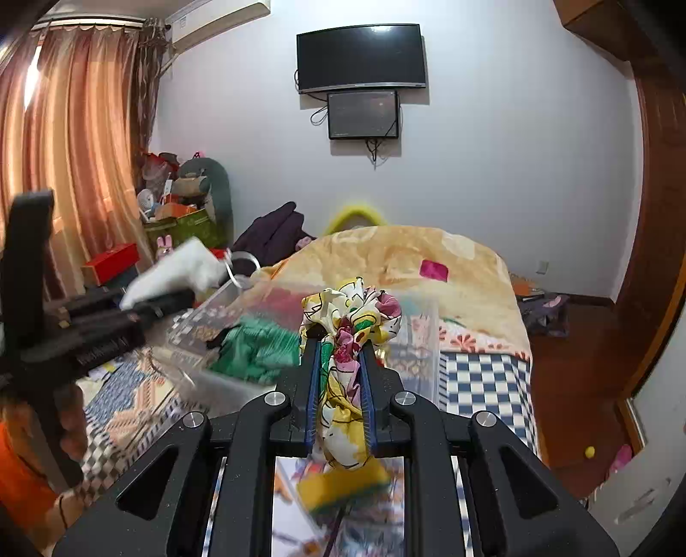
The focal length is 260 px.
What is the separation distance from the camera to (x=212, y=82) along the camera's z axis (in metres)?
1.327

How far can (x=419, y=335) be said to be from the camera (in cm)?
29.7

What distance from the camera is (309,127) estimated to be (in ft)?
4.558

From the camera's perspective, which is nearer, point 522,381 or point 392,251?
point 522,381

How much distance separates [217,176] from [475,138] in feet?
5.335

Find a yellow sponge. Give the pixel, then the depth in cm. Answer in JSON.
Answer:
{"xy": [343, 484], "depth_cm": 14.1}

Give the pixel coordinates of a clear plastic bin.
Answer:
(411,339)

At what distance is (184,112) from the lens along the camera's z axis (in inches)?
58.02

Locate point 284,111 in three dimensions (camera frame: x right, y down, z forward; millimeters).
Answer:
(-317, -1069, 1367)

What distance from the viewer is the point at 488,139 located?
45.21 inches

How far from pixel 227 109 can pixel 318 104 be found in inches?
26.04

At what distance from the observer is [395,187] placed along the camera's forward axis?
1443mm

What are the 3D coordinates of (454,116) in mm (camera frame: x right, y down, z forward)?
(658, -931, 1147)

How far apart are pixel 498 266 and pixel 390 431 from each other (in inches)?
32.51

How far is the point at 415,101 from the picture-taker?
116.6cm

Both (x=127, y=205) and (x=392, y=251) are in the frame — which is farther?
(x=127, y=205)

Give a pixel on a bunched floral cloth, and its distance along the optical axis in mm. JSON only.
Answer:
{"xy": [349, 317], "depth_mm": 128}

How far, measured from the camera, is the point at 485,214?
1.358 metres

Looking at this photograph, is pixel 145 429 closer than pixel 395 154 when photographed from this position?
Yes

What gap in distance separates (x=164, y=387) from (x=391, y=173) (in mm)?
1476
